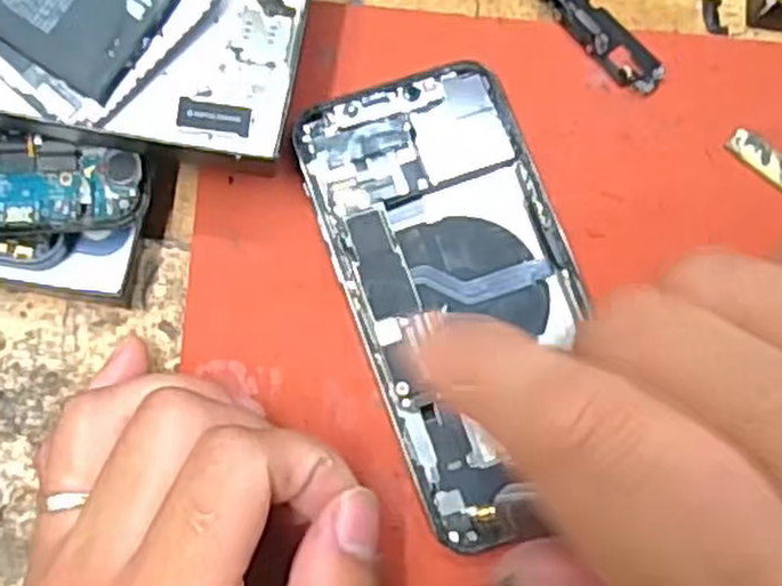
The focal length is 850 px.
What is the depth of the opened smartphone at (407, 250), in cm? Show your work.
Opposite edges: (369, 86), (539, 536)
Real size across the view ≈ 15.1 cm
Size in pixels = √((539 − 369)² + (536 − 86)²) = 481 px
Distance = focal length × real size ÷ size in pixels = 850 × 15.1 ÷ 481 = 26.7 cm
